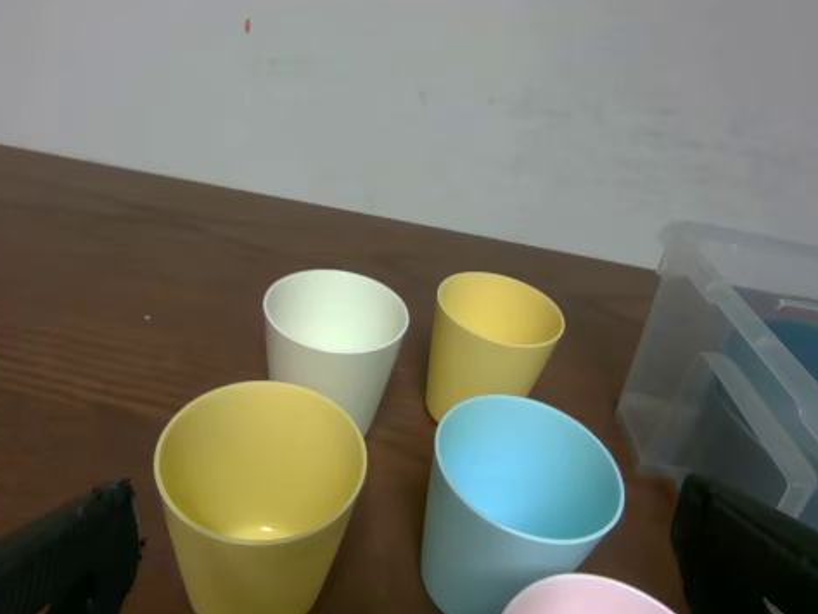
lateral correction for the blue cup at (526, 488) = right
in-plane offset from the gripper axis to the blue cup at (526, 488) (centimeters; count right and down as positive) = [+6.4, +12.6]
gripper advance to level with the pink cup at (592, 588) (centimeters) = 6.6
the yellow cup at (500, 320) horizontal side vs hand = right
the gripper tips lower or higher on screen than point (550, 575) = higher
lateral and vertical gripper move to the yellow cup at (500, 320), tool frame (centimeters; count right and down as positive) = [+6.8, +9.3]
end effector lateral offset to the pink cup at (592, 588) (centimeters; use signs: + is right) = +7.3
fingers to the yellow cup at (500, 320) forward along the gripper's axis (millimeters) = 247
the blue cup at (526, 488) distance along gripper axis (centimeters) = 13.4
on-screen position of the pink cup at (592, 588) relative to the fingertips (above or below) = below
